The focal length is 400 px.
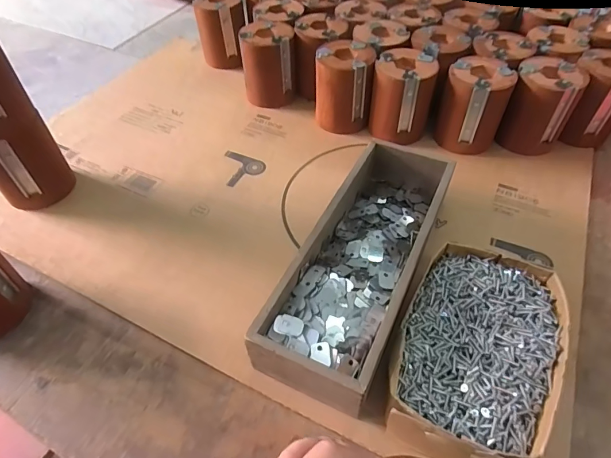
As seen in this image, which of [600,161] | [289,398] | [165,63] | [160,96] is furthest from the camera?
[165,63]

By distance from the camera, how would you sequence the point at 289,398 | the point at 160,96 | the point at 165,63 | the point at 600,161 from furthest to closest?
the point at 165,63 → the point at 160,96 → the point at 600,161 → the point at 289,398

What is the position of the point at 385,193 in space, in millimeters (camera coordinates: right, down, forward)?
(95, -42, 481)

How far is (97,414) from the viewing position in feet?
1.14

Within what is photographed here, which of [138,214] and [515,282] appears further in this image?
[138,214]

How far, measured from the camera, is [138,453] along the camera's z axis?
328 millimetres

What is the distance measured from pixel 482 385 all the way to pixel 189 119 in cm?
51.9

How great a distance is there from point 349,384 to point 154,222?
0.980ft

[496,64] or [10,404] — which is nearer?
[10,404]

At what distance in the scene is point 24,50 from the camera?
0.75m

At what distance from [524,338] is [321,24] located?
49.0 cm

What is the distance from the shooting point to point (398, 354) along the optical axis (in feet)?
1.04

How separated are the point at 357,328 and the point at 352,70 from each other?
33.0 centimetres

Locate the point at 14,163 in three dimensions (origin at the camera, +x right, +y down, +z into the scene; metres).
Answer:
(-0.313, -0.071, 0.433)

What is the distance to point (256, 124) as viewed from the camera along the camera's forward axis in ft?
1.96

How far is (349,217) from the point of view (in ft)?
1.49

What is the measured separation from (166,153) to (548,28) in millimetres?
556

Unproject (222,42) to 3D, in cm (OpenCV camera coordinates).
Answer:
(-13.7, -30.8, 66.7)

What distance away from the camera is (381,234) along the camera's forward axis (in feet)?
1.42

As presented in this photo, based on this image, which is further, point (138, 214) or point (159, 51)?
point (159, 51)

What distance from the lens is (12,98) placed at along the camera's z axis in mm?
415

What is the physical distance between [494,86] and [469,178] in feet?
0.36

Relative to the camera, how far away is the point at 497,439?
283mm
